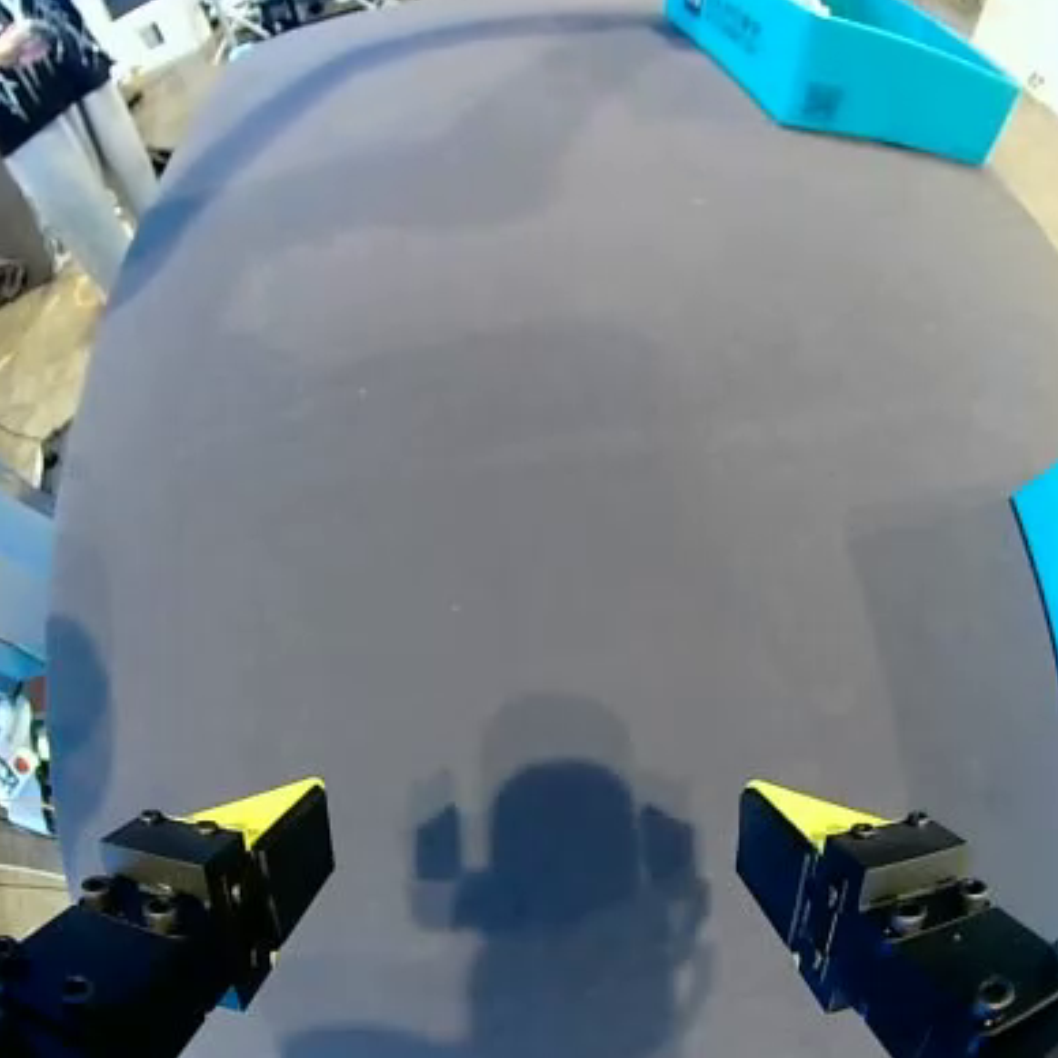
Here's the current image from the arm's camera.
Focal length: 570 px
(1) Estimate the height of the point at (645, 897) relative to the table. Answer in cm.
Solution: It's 0.0 cm up.
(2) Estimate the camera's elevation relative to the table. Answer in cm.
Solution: It's 26.7 cm up.
